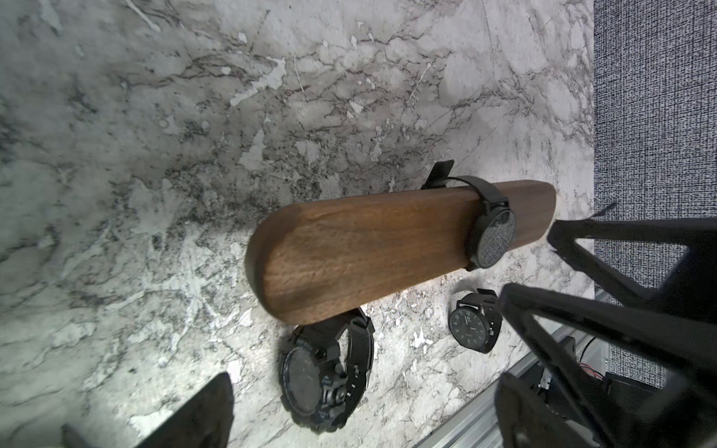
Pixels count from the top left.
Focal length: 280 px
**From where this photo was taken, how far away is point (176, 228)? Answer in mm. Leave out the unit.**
155

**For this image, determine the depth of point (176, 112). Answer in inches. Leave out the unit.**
6.0

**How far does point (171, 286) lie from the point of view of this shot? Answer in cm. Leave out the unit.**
15.4

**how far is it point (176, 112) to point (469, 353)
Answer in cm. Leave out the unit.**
33.9

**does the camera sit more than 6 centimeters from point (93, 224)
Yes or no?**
Yes

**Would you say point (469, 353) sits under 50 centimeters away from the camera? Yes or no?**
Yes

